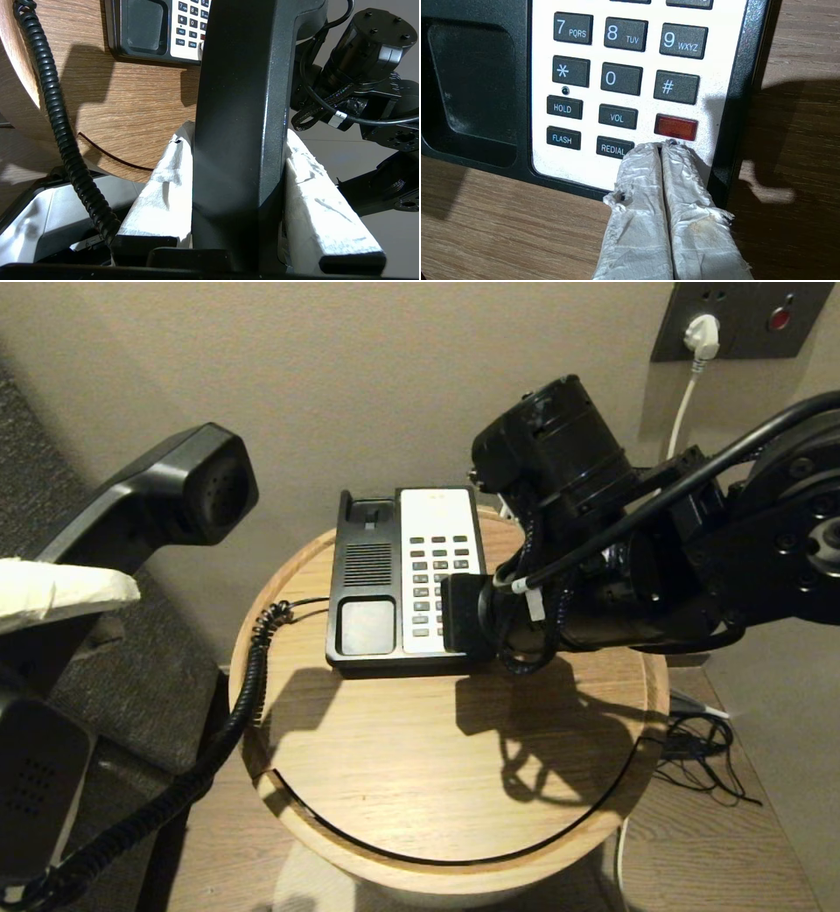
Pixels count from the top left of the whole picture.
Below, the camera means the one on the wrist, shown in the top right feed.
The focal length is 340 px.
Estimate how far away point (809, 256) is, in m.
0.14
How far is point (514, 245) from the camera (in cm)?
19.4
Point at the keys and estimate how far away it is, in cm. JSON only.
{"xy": [617, 78], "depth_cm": 11.6}
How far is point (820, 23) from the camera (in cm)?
12.6
